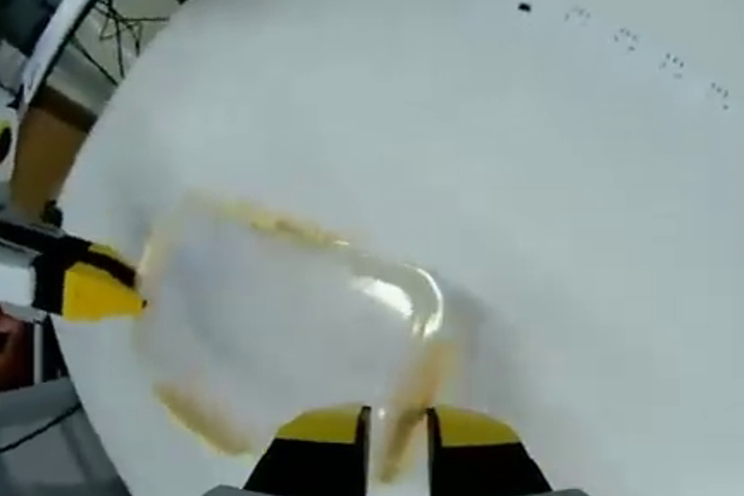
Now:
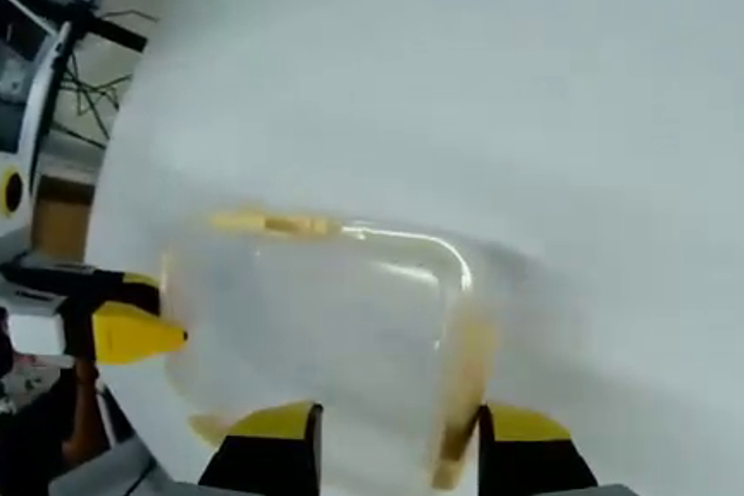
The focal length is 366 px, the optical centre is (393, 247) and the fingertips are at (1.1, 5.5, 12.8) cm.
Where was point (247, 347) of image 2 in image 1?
[214, 325]
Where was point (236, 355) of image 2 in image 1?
[202, 330]
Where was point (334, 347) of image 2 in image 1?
[300, 342]
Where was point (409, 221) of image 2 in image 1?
[393, 250]
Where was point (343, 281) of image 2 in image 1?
[319, 286]
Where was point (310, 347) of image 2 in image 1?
[277, 337]
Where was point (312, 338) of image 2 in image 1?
[280, 330]
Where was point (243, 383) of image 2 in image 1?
[202, 359]
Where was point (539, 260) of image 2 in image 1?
[502, 315]
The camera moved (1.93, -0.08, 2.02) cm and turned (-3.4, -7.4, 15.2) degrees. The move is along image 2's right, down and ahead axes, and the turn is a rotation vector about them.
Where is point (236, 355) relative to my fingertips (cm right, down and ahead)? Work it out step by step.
Same point in image 1: (202, 330)
Lens distortion: too large to triangulate
Estimated depth ≈ 23.4 cm
Right of the camera ≈ -11.1 cm
Down from the camera ≈ 7.7 cm
From the fingertips = (right, down, depth) - fingertips = (-11.1, 7.7, 23.4) - (1.1, 5.5, 12.8) = (-12.2, 2.2, 10.6) cm
Between the fingers? no
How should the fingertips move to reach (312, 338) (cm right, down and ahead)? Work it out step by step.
Same point in image 1: (280, 330)
Lens distortion: small
Corrected for the turn = (280, 330) rotated by (3.4, 7.4, -15.2) degrees = (352, 325)
Shift in x = 352 - 312 = 40 px
Pixels from centre = 352 - 393 = -41 px
Depth = (focal length * move right - pixels from centre * move ahead) / shift = (366 * 1.93 - (-41) * 2.02) / 40 = (706.38 - (-82.82)) / 40 = 789.2 / 40 = 19.7 cm
Right of the camera ≈ -4.5 cm
Down from the camera ≈ 5.1 cm
From the fingertips = (right, down, depth) - fingertips = (-4.5, 5.1, 19.7) - (1.1, 5.5, 12.8) = (-5.6, -0.4, 6.9) cm
Between the fingers? no
